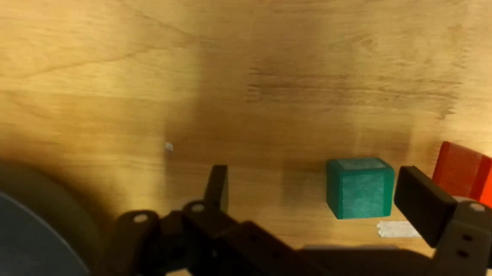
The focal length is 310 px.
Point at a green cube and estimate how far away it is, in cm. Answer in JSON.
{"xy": [362, 189], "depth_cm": 18.4}
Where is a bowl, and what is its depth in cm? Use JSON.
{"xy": [26, 255], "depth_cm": 20.5}
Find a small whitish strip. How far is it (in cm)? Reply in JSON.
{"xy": [396, 229], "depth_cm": 22.4}
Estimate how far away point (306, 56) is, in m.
0.186
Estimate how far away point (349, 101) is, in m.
0.196
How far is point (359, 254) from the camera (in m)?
0.093
